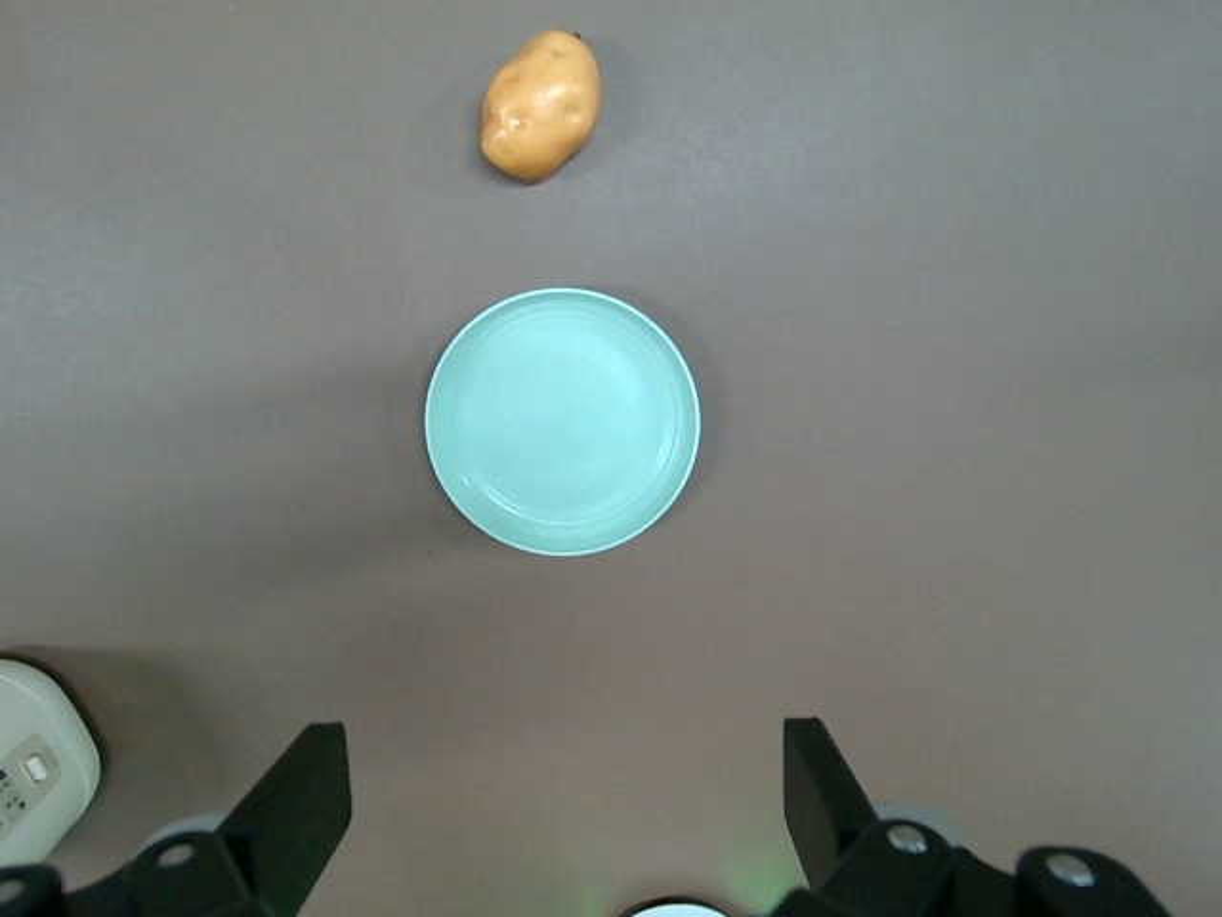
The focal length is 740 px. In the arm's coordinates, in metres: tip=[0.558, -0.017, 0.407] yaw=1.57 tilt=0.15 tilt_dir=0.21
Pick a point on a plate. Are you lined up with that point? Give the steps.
Plate: pixel (562, 409)
Spot straight below the gripper: (590, 383)
Error right in the picture: about -0.022 m
Error up in the picture: about -0.019 m
Picture right, in the arm's axes = (cos(yaw), sin(yaw)) = (cos(1.57), sin(1.57)) = (0.001, 1.000)
Picture up, in the arm's axes = (-sin(yaw), cos(yaw)) = (-1.000, 0.001)
Move = error right * picture right + error up * picture up = -0.022 * (0.001, 1.000) + (-0.019) * (-1.000, 0.001) = (0.019, -0.022) m
Target = tip + move = (0.558, -0.017) + (0.019, -0.022) = (0.577, -0.039) m
Length of the move = sqrt(0.019^2 + (-0.022)^2) = 0.029 m
Lined up (within 0.02 m)? 0.029 >= 0.02, so no
